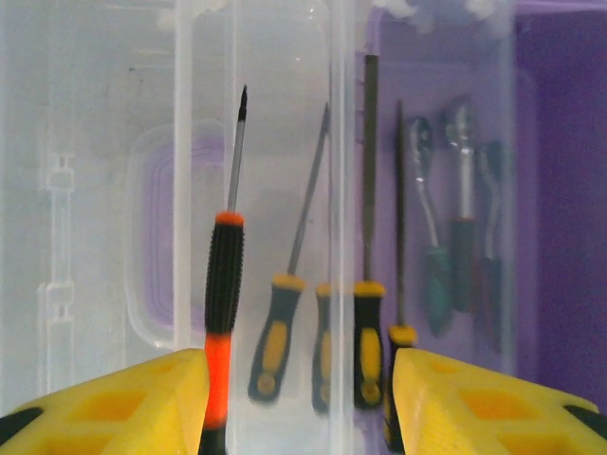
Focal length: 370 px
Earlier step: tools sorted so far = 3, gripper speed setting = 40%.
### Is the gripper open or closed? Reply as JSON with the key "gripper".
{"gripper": "open"}

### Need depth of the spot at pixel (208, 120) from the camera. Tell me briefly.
I'd say 25.5 centimetres.

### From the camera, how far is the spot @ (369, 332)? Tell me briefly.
17.6 centimetres from the camera.

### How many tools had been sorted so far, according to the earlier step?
3 tools

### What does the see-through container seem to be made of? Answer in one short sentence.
It seems to be made of clear plastic.

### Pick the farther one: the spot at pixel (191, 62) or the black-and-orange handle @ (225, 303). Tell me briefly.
The spot at pixel (191, 62) lies farther out.

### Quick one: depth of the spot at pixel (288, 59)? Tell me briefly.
The camera is 25.9 centimetres from the spot at pixel (288, 59).

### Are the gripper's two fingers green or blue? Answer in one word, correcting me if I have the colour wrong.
Yellow

